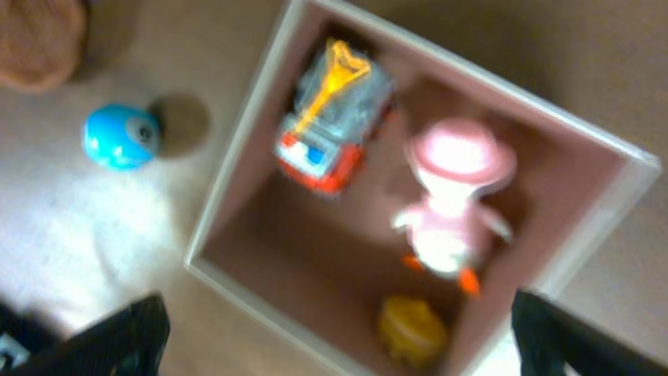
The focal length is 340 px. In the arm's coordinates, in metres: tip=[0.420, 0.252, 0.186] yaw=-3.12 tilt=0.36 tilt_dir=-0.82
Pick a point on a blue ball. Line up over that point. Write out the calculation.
Blue ball: at (121, 128)
Spot straight below the gripper: (389, 194)
Error right in the picture ≈ -0.219 m
Error up in the picture ≈ 0.051 m
Picture right, in the arm's axes = (cos(yaw), sin(yaw)) = (cos(-3.12), sin(-3.12)) = (-1.000, -0.022)
Picture up, in the arm's axes = (-sin(yaw), cos(yaw)) = (0.022, -1.000)
Move = error right × picture right + error up × picture up = -0.219 × (-1.000, -0.022) + 0.051 × (0.022, -1.000) = (0.220, -0.046) m
Target = tip + move = (0.420, 0.252) + (0.220, -0.046) = (0.640, 0.206) m
Length of the move = √(0.220² + (-0.046)²) = 0.225 m
Lined up to begin with (within 0.02 m)? 0.225 ≥ 0.02, so no
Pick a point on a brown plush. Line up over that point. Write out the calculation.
Brown plush: at (43, 24)
Spot straight below the gripper: (389, 194)
Error right in the picture ≈ -0.293 m
Error up in the picture ≈ 0.138 m
Picture right, in the arm's axes = (cos(yaw), sin(yaw)) = (cos(-3.12), sin(-3.12)) = (-1.000, -0.022)
Picture up, in the arm's axes = (-sin(yaw), cos(yaw)) = (0.022, -1.000)
Move = error right × picture right + error up × picture up = -0.293 × (-1.000, -0.022) + 0.138 × (0.022, -1.000) = (0.296, -0.132) m
Target = tip + move = (0.420, 0.252) + (0.296, -0.132) = (0.716, 0.120) m
Length of the move = √(0.296² + (-0.132)²) = 0.324 m
Lined up to begin with (within 0.02 m)? 0.324 ≥ 0.02, so no
